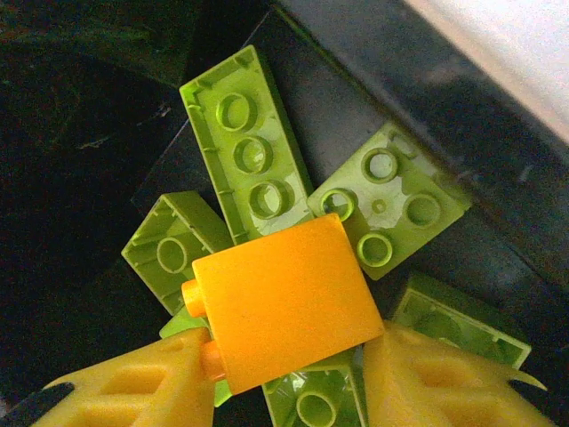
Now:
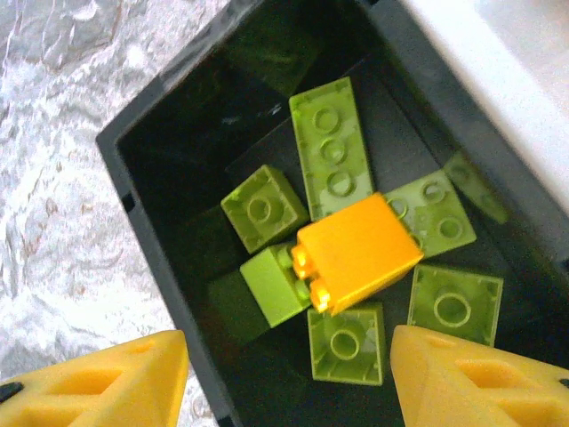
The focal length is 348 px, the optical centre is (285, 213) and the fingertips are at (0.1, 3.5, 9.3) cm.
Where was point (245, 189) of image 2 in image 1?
[147, 230]
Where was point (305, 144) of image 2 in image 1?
[213, 151]
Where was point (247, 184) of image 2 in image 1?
[148, 223]
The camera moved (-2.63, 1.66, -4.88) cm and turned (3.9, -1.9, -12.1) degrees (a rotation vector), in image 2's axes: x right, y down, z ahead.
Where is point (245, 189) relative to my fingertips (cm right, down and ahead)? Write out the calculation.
Match in image 1: (147, 230)
Lens distortion: small
Without the rotation = (147, 230) rotated by (-3.9, 1.9, 12.1) degrees = (157, 225)
Disparity in x = 157 - 245 = -88 px
Pixels from centre = 157 - 285 = -128 px
Depth = (focal length × move right - pixels from centre × move ahead) / disparity = (348 × (-2.63) - (-128) × (-4.88)) / (-88) = (-915.24 - 624.64) / (-88) = -1539.88 / (-88) = 17.5 cm
Right of the camera = (x - centre x) × depth / focal length = (245 - 285) × 17.5 / 348 = -2.0 cm
Down from the camera = (y - centre y) × depth / focal length = (189 - 213) × 17.5 / 348 = -1.2 cm
Offset = (right, down, depth) - fingertips = (-2.0, -1.2, 17.5) - (0.1, 3.5, 9.3) = (-2.1, -4.7, 8.2) cm
Is that point where the fingertips would close? no
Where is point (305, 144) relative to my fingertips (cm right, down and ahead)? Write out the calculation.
Match in image 1: (213, 151)
Lens distortion: small
Without the rotation = (213, 151) rotated by (-3.9, 1.9, 12.1) degrees = (237, 163)
Disparity in x = 237 - 305 = -68 px
Pixels from centre = 237 - 285 = -48 px
Depth = (focal length × move right - pixels from centre × move ahead) / disparity = (348 × (-2.63) - (-48) × (-4.88)) / (-68) = (-915.24 - 234.24) / (-68) = -1149.48 / (-68) = 16.9 cm
Right of the camera = (x - centre x) × depth / focal length = (305 - 285) × 16.9 / 348 = 1.0 cm
Down from the camera = (y - centre y) × depth / focal length = (144 - 213) × 16.9 / 348 = -3.4 cm
Offset = (right, down, depth) - fingertips = (1.0, -3.4, 16.9) - (0.1, 3.5, 9.3) = (0.9, -6.9, 7.6) cm
Is that point where the fingertips would close? no
